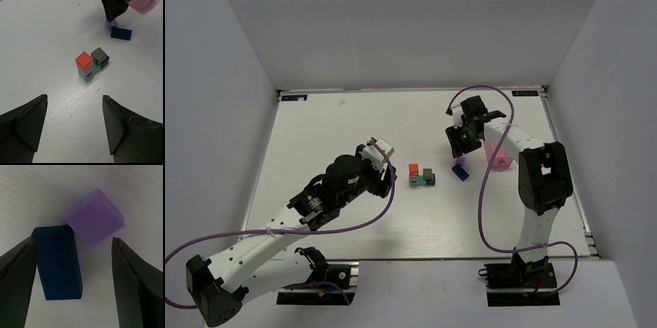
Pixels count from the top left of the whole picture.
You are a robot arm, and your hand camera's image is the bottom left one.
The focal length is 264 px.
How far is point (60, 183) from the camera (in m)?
0.183
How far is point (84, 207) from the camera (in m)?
0.175
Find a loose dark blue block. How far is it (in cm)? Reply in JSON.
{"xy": [58, 261], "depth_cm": 19.4}
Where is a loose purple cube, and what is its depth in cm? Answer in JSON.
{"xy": [94, 217], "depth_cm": 17.7}
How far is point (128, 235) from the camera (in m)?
0.196
